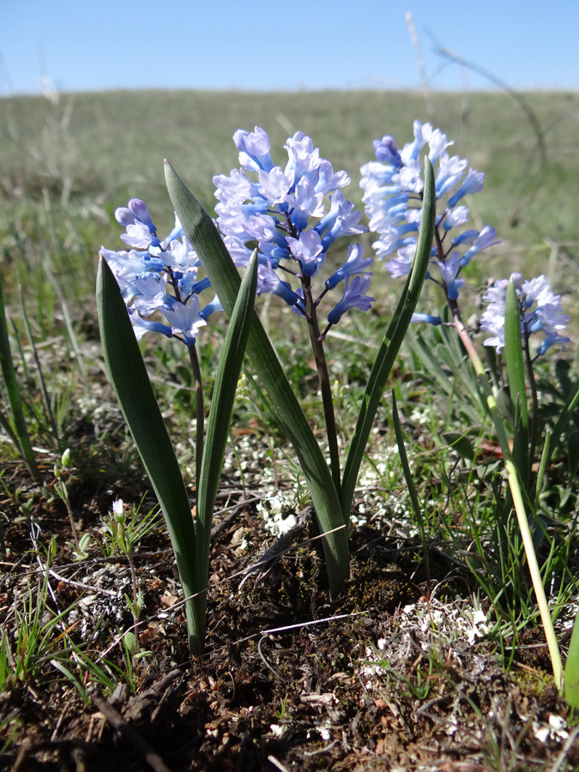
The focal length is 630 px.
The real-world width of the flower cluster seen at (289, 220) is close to 3.2 centimeters.
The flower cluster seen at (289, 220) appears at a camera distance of 14.7 centimeters.
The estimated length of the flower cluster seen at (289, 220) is 4.8 centimeters.
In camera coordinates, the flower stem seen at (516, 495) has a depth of 15.6 centimeters.
